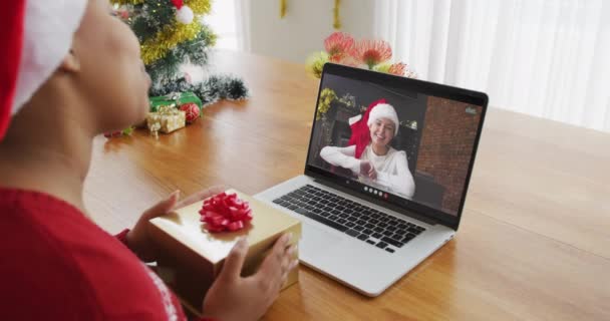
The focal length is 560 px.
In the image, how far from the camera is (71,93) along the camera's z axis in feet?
1.90

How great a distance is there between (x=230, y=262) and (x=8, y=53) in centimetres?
36

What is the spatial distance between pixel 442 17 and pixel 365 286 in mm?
1985

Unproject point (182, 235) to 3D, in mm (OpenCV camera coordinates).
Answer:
(-165, 101, 752)

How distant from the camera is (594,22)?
2.10 meters

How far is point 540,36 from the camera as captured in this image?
2.23 metres

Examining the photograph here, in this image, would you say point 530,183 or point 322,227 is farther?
point 530,183

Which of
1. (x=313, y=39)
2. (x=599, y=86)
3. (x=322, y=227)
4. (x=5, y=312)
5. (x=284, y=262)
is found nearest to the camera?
(x=5, y=312)

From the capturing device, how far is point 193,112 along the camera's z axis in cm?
143

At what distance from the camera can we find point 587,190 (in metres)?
1.07

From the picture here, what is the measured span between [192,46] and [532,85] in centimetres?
150

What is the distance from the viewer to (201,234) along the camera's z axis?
2.47 feet

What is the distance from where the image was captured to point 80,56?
1.89 ft

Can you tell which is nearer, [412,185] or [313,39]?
[412,185]

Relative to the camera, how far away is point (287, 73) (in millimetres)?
1849

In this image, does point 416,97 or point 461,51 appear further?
point 461,51

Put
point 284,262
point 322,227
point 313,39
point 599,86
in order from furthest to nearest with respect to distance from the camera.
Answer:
point 313,39
point 599,86
point 322,227
point 284,262

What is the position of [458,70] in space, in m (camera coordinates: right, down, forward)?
(0.69, -0.40, 2.52)

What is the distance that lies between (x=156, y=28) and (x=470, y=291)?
99 centimetres

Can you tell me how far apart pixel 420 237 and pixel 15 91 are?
63 centimetres

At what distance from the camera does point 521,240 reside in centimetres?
91

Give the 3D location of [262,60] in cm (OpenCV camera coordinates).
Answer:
(-15, -36, 200)

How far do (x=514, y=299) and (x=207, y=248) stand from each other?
1.39 feet
